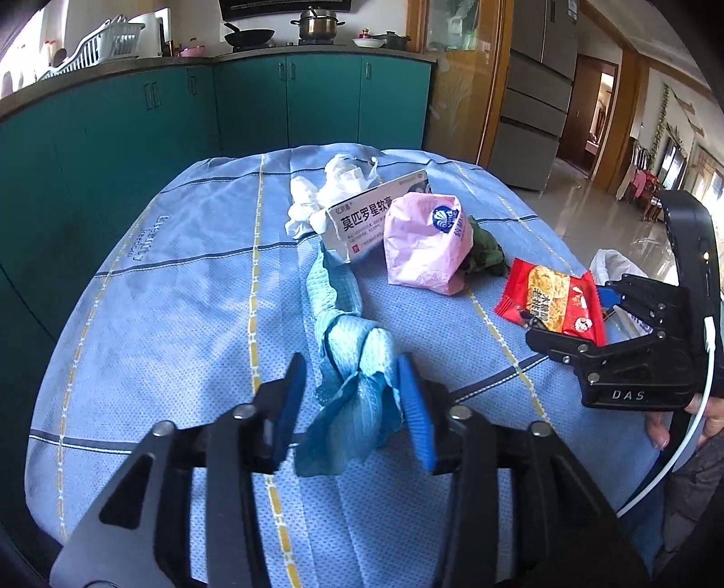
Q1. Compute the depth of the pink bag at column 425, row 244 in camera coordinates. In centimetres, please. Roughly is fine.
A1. 18 centimetres

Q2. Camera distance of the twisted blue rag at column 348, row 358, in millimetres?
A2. 131 millimetres

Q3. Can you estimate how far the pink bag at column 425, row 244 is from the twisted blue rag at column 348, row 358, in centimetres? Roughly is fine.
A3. 9 centimetres

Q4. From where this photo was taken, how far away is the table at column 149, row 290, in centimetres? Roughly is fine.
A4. 19 centimetres

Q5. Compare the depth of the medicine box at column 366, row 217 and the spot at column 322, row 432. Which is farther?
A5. the medicine box at column 366, row 217

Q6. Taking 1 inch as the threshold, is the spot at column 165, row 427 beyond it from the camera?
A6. yes

